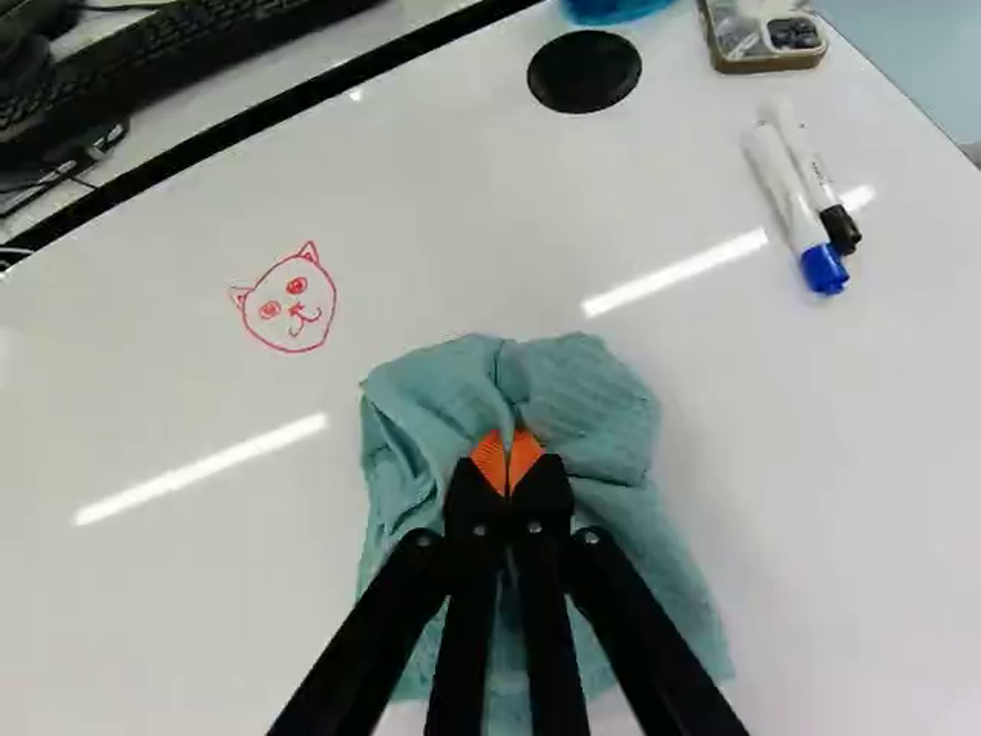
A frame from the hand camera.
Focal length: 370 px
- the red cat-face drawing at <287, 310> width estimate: 7 cm.
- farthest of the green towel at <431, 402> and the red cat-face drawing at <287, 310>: The red cat-face drawing.
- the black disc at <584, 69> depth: 29 cm.
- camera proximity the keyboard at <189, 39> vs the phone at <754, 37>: The phone.
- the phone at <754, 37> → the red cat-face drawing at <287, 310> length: 41 cm.
